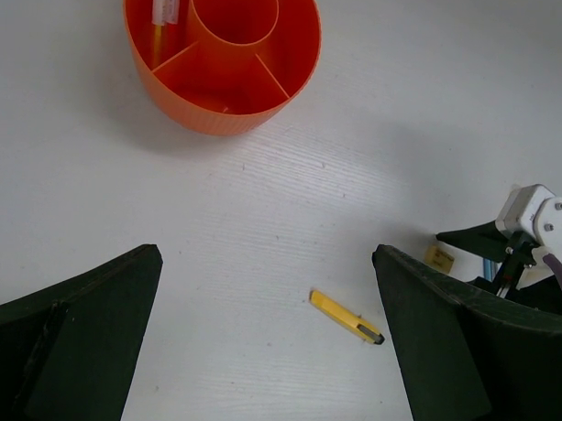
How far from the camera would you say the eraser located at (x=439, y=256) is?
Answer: 0.433 metres
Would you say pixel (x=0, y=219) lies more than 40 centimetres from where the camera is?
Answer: no
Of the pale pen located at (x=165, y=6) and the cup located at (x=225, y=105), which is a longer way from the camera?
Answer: the cup
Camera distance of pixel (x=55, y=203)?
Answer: 0.311 metres
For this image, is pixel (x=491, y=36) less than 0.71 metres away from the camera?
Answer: yes
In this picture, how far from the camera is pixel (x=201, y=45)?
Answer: 0.254 metres
